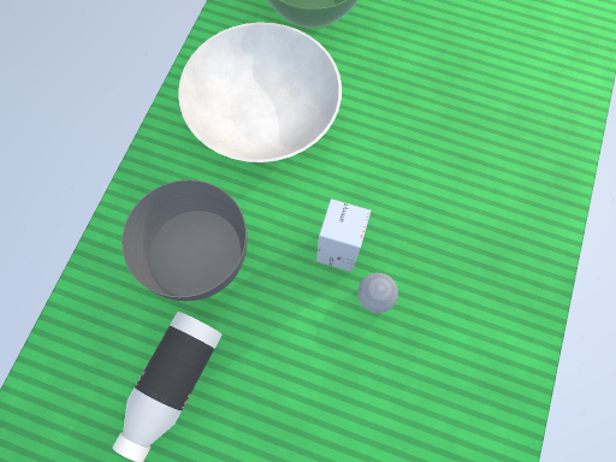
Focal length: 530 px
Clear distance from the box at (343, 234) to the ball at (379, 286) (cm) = 1.5
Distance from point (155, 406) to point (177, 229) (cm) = 18.2
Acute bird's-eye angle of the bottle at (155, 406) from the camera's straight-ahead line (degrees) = 24
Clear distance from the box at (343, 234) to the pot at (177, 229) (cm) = 6.8
